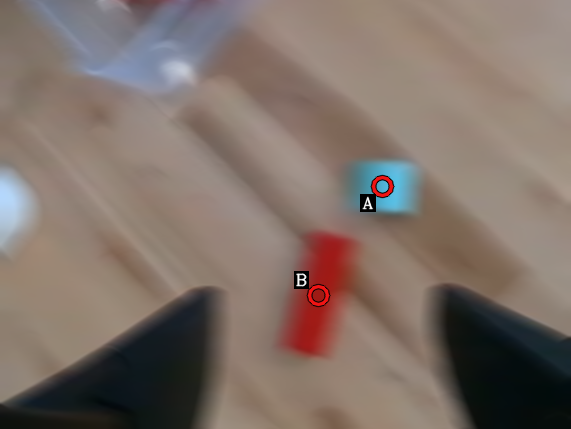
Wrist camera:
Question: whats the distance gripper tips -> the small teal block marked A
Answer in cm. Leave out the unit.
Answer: 19.2

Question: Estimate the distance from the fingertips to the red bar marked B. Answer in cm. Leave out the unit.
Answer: 19.4

